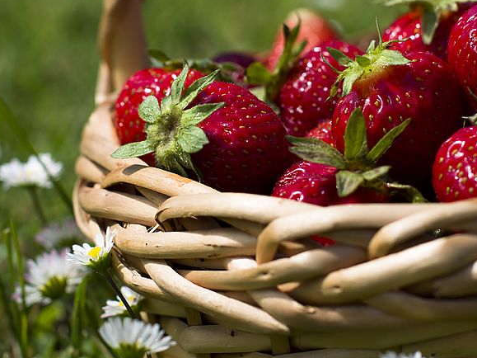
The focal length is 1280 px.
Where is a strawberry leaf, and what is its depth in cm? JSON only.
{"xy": [316, 152], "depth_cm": 32.0}
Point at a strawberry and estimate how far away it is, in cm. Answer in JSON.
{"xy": [212, 134], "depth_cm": 33.9}
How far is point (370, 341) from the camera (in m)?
0.294
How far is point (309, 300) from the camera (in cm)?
29.3
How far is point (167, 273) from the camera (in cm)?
31.1
